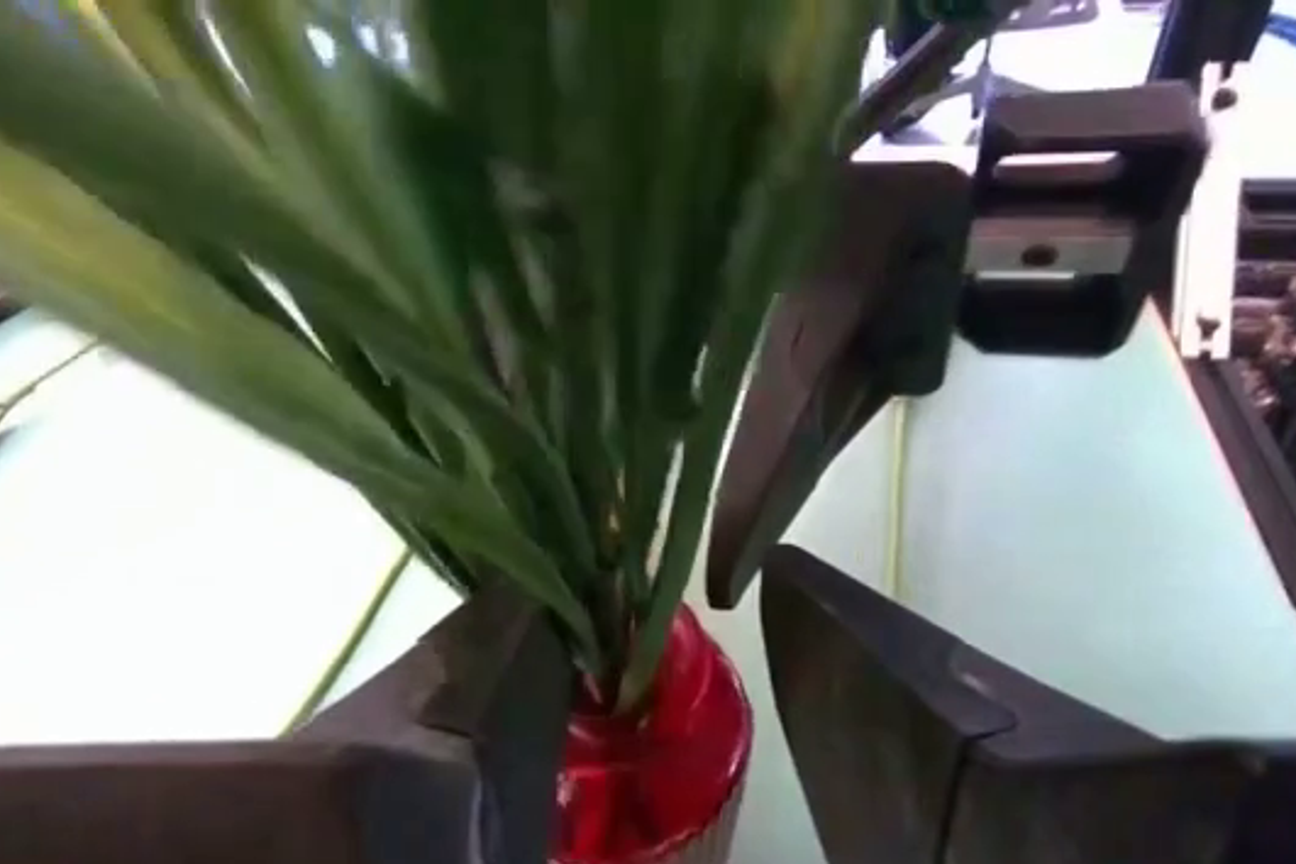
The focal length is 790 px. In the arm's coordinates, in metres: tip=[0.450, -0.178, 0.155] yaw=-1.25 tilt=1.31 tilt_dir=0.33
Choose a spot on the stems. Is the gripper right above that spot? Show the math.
Stems: at (611, 489)
Spot straight below the gripper: (666, 650)
Error right in the image: about -0.007 m
Error up in the image: about -0.009 m (measured in the arm's xy plane; from this camera angle, the point appears above the landing spot)
Image right, in the arm's axes = (cos(yaw), sin(yaw)) = (cos(-1.25), sin(-1.25)) = (0.315, -0.949)
Image up, in the arm's axes = (-sin(yaw), cos(yaw)) = (0.949, 0.315)
Move = error right * image right + error up * image up = -0.007 * (0.315, -0.949) + (-0.009) * (0.949, 0.315) = (-0.011, 0.004) m
Goal = tip + move = (0.450, -0.178) + (-0.011, 0.004) = (0.439, -0.174) m
Length of the move = sqrt((-0.011)^2 + 0.004^2) = 0.012 m
Lined up (within 0.02 m)? 0.012 < 0.02, so yes
